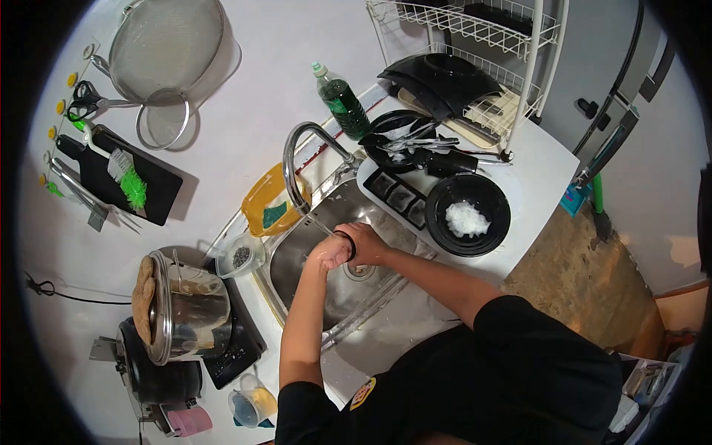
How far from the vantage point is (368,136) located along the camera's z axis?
0.525 meters

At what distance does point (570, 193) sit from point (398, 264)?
1456mm

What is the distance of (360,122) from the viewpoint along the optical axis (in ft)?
1.875

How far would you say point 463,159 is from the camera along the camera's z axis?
44.0 centimetres

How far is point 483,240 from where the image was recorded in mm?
402

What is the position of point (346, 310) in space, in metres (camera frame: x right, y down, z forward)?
(-0.060, 0.278, 0.647)

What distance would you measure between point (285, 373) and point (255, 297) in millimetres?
335

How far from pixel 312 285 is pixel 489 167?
0.469m

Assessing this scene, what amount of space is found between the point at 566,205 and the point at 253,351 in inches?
69.93

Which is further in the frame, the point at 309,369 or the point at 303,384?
the point at 309,369

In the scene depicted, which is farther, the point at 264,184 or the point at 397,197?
the point at 264,184

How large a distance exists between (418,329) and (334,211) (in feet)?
1.423

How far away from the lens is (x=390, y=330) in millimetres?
437

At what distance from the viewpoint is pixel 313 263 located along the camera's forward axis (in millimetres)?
453

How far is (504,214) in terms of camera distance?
382mm

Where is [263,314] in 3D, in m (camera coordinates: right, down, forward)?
(-0.284, 0.267, 0.544)

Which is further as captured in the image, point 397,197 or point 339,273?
point 339,273

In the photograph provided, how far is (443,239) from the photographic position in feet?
1.362

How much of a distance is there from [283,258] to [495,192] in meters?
0.667

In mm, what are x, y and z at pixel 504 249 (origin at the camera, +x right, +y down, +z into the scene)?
(294, 67, 416)

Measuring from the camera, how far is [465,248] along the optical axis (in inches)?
15.48

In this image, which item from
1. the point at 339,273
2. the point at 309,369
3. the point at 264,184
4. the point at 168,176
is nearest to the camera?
the point at 309,369

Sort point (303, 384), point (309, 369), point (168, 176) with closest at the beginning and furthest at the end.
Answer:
point (303, 384)
point (309, 369)
point (168, 176)
